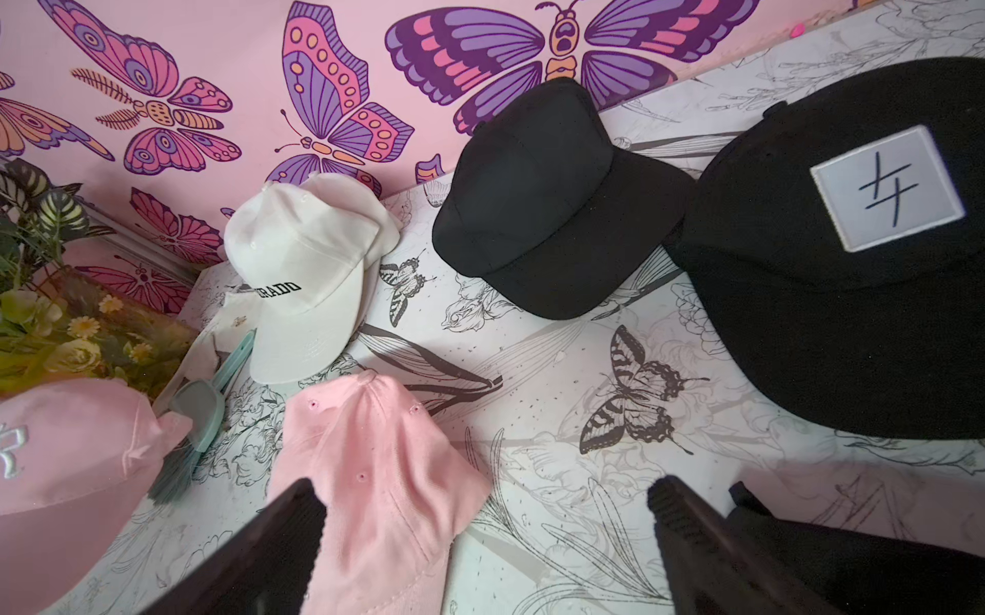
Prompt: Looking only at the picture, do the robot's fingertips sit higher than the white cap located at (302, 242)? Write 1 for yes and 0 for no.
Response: 0

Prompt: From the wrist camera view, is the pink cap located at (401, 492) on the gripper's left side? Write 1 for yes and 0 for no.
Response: 1

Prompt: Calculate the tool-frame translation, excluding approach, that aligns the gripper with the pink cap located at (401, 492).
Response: 5.3cm left and 10.9cm down

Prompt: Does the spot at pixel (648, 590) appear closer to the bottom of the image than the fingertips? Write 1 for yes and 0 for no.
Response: 1

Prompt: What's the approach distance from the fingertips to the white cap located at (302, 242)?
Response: 26.5cm

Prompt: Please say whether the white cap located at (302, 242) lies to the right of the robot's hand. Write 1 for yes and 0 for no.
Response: 0

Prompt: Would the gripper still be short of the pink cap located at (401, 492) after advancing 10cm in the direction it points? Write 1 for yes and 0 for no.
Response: 0

